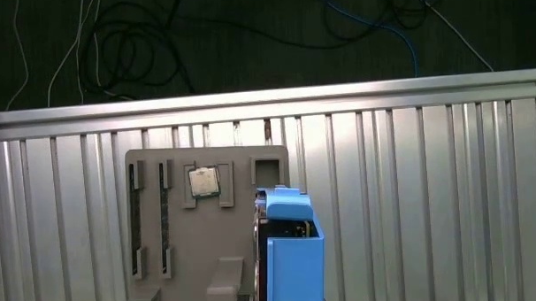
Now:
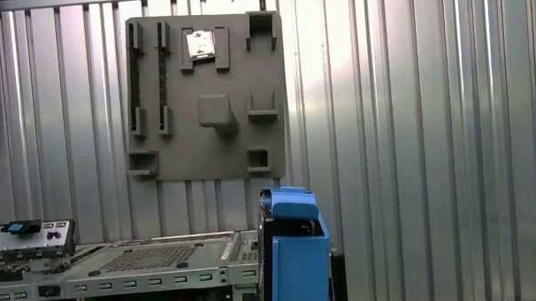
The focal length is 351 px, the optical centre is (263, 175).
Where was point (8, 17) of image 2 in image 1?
[2, 147]
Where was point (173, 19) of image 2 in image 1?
[175, 152]
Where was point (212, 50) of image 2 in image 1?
[216, 188]
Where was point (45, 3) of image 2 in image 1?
[41, 133]
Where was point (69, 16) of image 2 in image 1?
[66, 145]
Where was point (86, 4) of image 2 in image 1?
[83, 134]
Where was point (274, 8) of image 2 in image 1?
[280, 139]
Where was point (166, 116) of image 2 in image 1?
[169, 259]
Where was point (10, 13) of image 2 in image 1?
[4, 143]
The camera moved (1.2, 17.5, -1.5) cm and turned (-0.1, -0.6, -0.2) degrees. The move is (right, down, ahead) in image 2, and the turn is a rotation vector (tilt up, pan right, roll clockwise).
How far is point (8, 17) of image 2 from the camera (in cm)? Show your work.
Match in image 1: (2, 147)
Lens distortion: small
Without the rotation = (2, 147) rotated by (0.1, 0.6, 0.2) degrees = (8, 146)
Disparity in y = 146 - 17 = 129 px
Pixels from centre = 146 - 175 = -29 px
Depth = (focal length × move down - pixels from centre × move ahead) / disparity = (351 × 17.5 - (-29) × (-1.5)) / 129 = (6142.5 - 43.5) / 129 = 6099 / 129 = 47.3 cm
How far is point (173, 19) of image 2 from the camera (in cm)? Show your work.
Match in image 1: (175, 152)
Lens distortion: small
Without the rotation = (175, 152) rotated by (0.1, 0.6, 0.2) degrees = (179, 151)
Disparity in y = 151 - 19 = 132 px
Pixels from centre = 151 - 175 = -24 px
Depth = (focal length × move down - pixels from centre × move ahead) / disparity = (351 × 17.5 - (-24) × (-1.5)) / 132 = (6142.5 - 36) / 132 = 6106.5 / 132 = 46.3 cm
